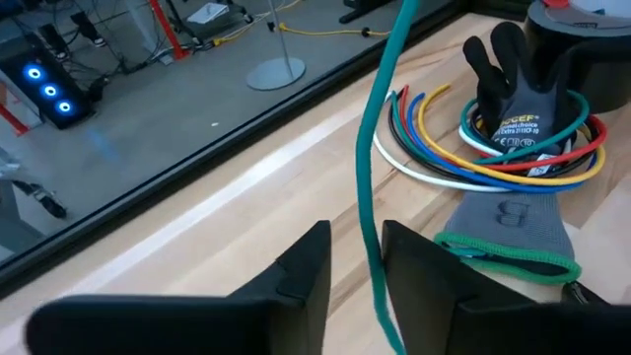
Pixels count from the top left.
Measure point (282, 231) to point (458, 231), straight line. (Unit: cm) 13.5 centimeters.
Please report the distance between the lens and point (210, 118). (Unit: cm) 200.7 centimeters.
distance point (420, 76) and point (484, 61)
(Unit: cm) 9.8 centimeters.
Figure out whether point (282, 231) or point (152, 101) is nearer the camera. Point (282, 231).
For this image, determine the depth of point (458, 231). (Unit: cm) 22.1 centimeters.
